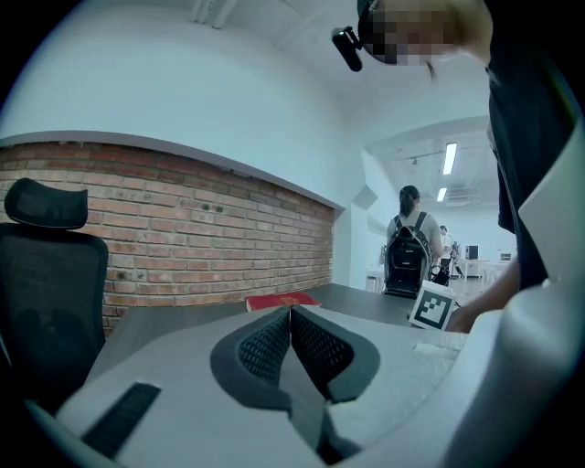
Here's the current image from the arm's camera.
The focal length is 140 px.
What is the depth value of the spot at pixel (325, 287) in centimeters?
91.8cm
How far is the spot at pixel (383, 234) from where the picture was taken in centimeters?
268.3cm
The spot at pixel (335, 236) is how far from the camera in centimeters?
135.5cm
